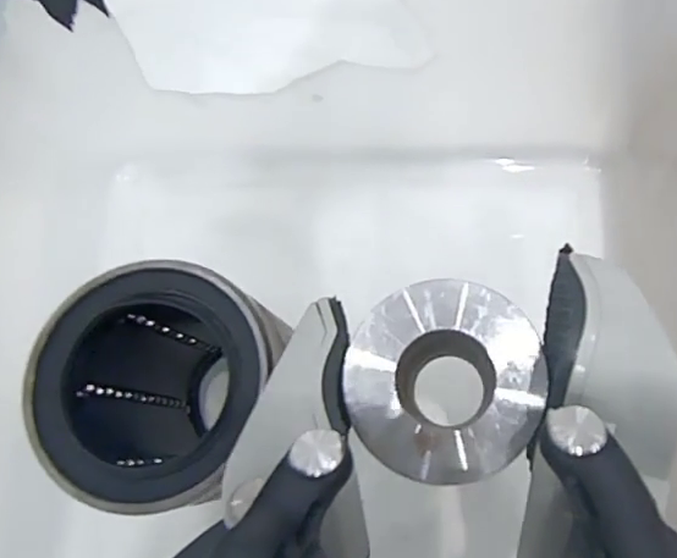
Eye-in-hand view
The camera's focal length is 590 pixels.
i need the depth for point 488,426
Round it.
Maybe 4 inches.
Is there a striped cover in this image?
no
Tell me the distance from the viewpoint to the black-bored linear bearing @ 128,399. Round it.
Maybe 6 inches.
